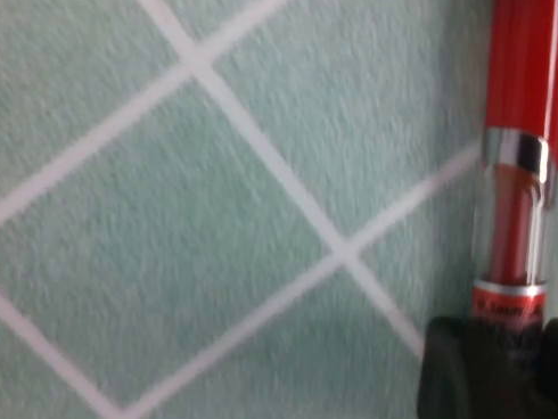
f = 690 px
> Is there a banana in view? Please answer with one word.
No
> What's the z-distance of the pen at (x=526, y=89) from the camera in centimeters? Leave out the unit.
10.4
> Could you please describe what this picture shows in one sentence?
A red pen with a clear section and a silver band is at the right, over a pale green fabric with crossing whitish lines, with a blurry black shape at the bottom right.
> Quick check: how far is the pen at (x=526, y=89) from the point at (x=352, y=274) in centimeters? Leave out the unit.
3.8
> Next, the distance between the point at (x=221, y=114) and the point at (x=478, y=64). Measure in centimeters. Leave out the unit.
4.0
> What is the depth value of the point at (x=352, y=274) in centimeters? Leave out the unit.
11.2
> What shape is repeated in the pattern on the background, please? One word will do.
Diamond
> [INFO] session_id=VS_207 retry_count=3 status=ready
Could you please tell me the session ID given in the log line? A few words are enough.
The session ID is VS_207.
